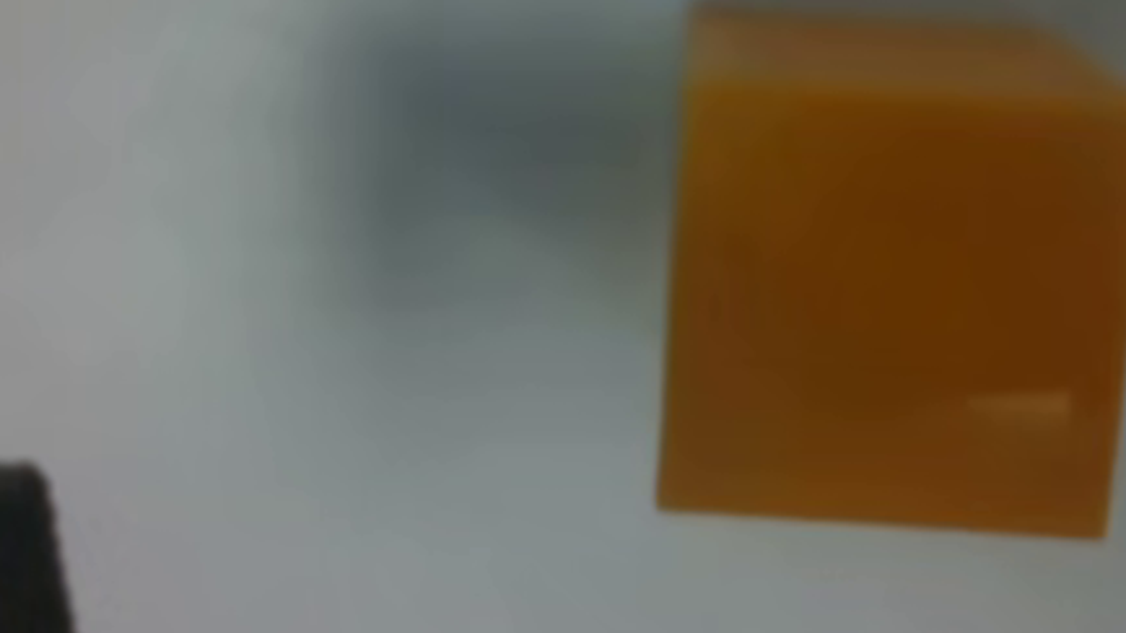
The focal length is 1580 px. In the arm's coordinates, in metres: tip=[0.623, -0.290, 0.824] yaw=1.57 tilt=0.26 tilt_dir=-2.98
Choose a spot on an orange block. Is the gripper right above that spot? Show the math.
Orange block: at (909, 226)
Spot straight below the gripper: (670, 416)
Offset right in the picture ≈ 0.021 m
Offset up in the picture ≈ 0.018 m
Picture right, in the arm's axes = (cos(yaw), sin(yaw)) = (cos(1.57), sin(1.57)) = (0.001, 1.000)
Picture up, in the arm's axes = (-sin(yaw), cos(yaw)) = (-1.000, 0.001)
Move = offset right * picture right + offset up * picture up = 0.021 * (0.001, 1.000) + 0.018 * (-1.000, 0.001) = (-0.018, 0.021) m
Goal = tip + move = (0.623, -0.290) + (-0.018, 0.021) = (0.605, -0.269) m
Length of the move = sqrt((-0.018)^2 + 0.021^2) = 0.028 m
Lined up (within 0.02 m)? 0.028 >= 0.02, so no
